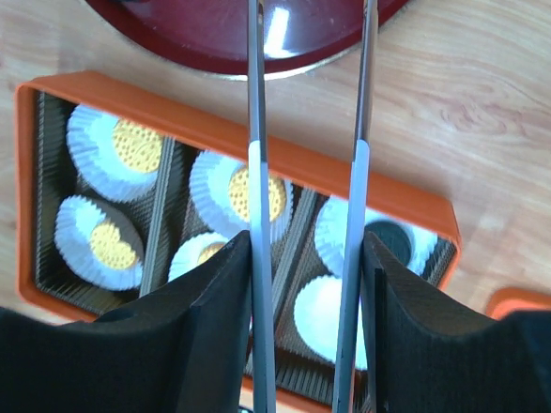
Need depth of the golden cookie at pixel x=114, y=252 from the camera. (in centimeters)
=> Around 36.1 centimeters
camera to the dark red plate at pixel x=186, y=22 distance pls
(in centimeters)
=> Around 29.0 centimeters
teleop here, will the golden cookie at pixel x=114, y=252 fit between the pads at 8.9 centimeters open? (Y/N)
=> Y
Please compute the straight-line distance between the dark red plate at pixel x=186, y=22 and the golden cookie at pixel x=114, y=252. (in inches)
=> Around 8.3 inches
